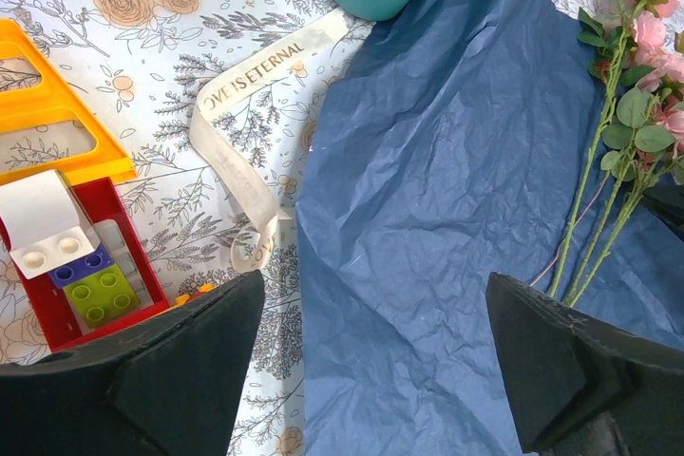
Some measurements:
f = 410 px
**Question:** Poking the blue paper at (458, 121) so it moves away from the image's vertical centre line: left or right side?
**Answer:** left

**Question:** Which side edge, right or left, would the toy leave the frame through if it took the shortest horizontal path out?
**Answer:** left

**Question:** To drop the toy out of the shot soonest, which way should the camera pan, left or right?
**Answer:** right

